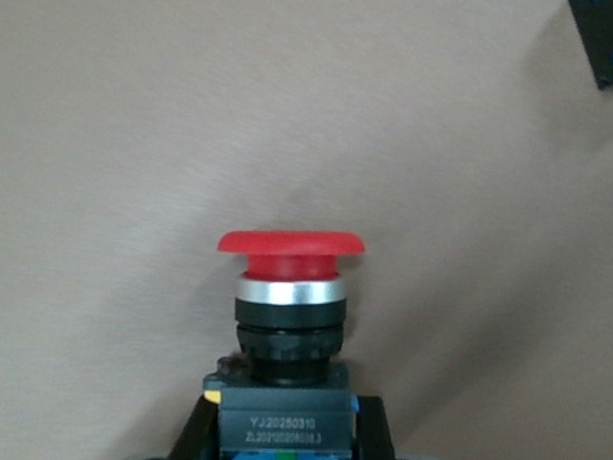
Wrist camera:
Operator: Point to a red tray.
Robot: No red tray in view, so I can't say.
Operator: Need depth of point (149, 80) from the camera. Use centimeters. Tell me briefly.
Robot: From the viewpoint of this photo, point (149, 80) is 16.8 cm away.
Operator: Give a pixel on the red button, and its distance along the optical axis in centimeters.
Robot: (288, 363), 13.7 cm
